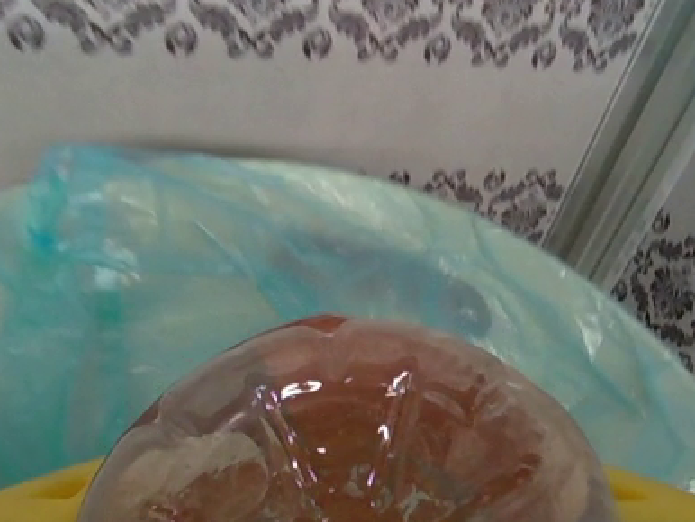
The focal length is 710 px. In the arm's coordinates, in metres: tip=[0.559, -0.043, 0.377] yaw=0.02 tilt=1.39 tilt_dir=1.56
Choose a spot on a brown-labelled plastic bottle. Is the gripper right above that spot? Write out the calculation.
Brown-labelled plastic bottle: pixel (346, 497)
Where the gripper would land: (341, 492)
Gap right in the picture ≈ -0.004 m
Gap up in the picture ≈ -0.017 m
Picture right, in the arm's axes = (cos(yaw), sin(yaw)) = (cos(0.02), sin(0.02)) = (1.000, 0.020)
Picture up, in the arm's axes = (-sin(yaw), cos(yaw)) = (-0.020, 1.000)
Move = gap right × picture right + gap up × picture up = -0.004 × (1.000, 0.020) + (-0.017) × (-0.020, 1.000) = (-0.004, -0.017) m
Target = tip + move = (0.559, -0.043) + (-0.004, -0.017) = (0.555, -0.060) m
Distance to move = √((-0.004)² + (-0.017)²) = 0.017 m
Lined up (within 0.02 m)? 0.017 < 0.02, so yes
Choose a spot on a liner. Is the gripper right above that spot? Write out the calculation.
Liner: pixel (105, 299)
Where the gripper would land: (341, 492)
Gap right in the picture ≈ -0.065 m
Gap up in the picture ≈ 0.122 m
Picture right, in the arm's axes = (cos(yaw), sin(yaw)) = (cos(0.02), sin(0.02)) = (1.000, 0.020)
Picture up, in the arm's axes = (-sin(yaw), cos(yaw)) = (-0.020, 1.000)
Move = gap right × picture right + gap up × picture up = -0.065 × (1.000, 0.020) + 0.122 × (-0.020, 1.000) = (-0.067, 0.121) m
Target = tip + move = (0.559, -0.043) + (-0.067, 0.121) = (0.492, 0.078) m
Distance to move = √((-0.067)² + 0.121²) = 0.138 m
Lined up (within 0.02 m)? 0.138 ≥ 0.02, so no
